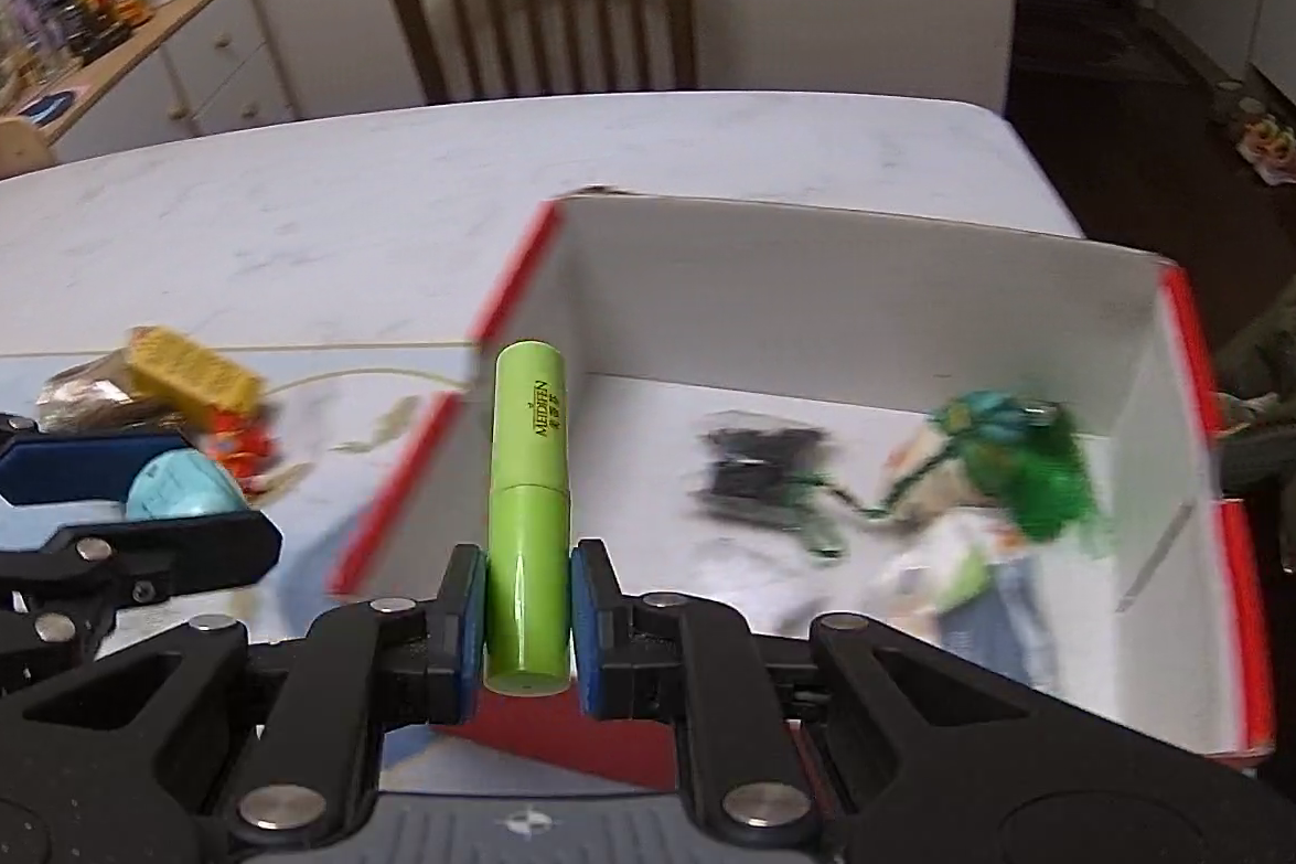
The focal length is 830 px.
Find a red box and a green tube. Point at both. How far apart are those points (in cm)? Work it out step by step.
Red box: pixel (1191, 336), depth ≈ 23.4 cm
Green tube: pixel (529, 512), depth ≈ 14.1 cm
Difference in the image plane ≈ 25.1 cm
Depth difference = 23.4 − 14.1 = 9.3 cm
Total distance = √(difference in the image plane² + depth difference²) = √(25.1² + 9.3²) = 26.8 cm
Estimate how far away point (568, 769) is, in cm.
28.3
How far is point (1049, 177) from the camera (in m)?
1.65
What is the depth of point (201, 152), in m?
0.75
